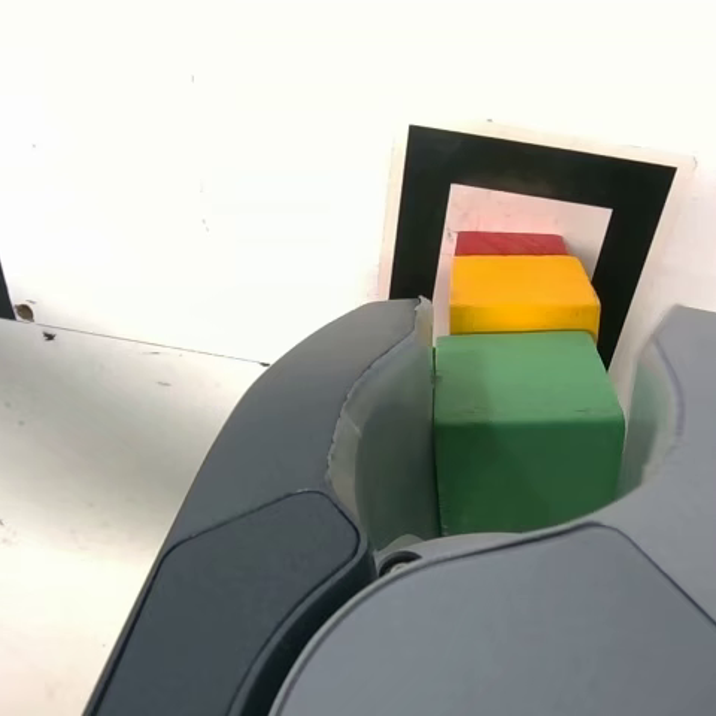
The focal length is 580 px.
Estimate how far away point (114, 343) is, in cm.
26.6
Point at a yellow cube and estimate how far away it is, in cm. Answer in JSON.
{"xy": [501, 294], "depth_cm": 15.8}
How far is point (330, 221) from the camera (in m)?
0.229
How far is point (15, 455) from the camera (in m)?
0.308
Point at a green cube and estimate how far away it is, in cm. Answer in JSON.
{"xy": [548, 455], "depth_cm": 12.1}
